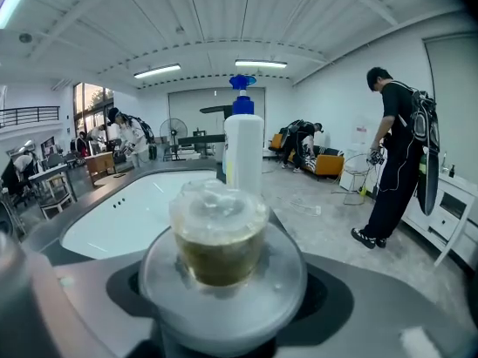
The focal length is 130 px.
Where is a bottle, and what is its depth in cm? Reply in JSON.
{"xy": [242, 127], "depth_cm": 14.2}
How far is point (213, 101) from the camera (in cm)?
423.1
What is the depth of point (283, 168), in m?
3.42
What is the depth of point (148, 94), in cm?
395.2
